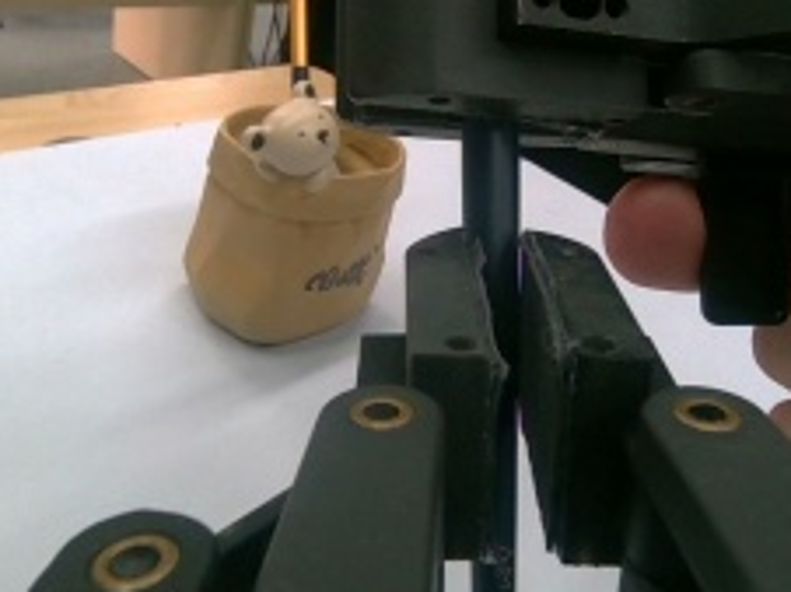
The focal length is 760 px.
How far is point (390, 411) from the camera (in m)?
0.07
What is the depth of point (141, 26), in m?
2.07
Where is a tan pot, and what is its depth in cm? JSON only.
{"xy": [281, 257], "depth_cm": 28.6}
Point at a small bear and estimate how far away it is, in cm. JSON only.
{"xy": [292, 141], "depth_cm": 25.6}
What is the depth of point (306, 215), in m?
0.28
